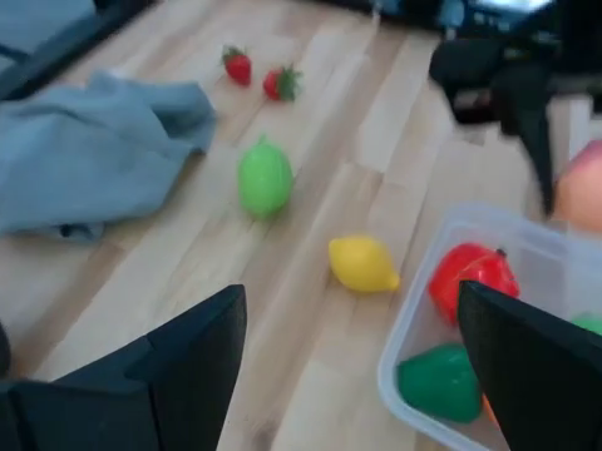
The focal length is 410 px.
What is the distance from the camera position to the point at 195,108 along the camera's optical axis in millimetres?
421

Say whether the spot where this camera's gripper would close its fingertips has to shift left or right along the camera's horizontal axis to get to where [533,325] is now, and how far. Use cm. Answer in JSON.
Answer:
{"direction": "right", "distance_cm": 3.1}

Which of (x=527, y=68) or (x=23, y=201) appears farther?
(x=23, y=201)

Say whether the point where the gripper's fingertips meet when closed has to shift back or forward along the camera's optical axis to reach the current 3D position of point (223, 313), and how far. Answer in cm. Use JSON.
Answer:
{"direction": "back", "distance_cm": 2.2}

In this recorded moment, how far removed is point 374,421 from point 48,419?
0.881 feet

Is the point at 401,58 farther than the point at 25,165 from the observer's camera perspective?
Yes

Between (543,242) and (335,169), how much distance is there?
198 millimetres

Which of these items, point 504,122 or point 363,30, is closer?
point 504,122

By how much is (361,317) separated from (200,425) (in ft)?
0.824

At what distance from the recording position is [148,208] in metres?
0.346

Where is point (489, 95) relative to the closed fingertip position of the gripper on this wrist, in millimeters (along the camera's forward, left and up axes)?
(136, -102, 100)

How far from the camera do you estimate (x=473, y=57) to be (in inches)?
9.23

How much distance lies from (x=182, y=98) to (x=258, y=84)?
0.359ft

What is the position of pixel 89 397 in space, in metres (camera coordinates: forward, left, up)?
(0.047, 0.024, -0.020)

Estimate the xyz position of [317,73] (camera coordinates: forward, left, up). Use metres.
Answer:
(0.504, -0.021, 0.189)

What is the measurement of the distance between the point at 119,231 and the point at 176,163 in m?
0.077

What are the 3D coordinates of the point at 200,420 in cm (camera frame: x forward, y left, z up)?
(7.6, 1.9, -3.7)

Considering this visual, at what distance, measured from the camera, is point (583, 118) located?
0.464 metres

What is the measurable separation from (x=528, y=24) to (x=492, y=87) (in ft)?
1.319

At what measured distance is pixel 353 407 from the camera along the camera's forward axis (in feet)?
0.909

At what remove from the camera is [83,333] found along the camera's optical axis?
305mm

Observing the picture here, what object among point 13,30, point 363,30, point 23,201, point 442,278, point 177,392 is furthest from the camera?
point 13,30

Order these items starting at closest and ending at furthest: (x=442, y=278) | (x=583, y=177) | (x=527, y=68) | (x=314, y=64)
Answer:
(x=583, y=177)
(x=527, y=68)
(x=442, y=278)
(x=314, y=64)

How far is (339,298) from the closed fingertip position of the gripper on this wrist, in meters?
0.220

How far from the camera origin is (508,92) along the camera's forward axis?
0.722 ft

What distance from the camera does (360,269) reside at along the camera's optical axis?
0.302 metres

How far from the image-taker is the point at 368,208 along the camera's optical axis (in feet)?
1.246
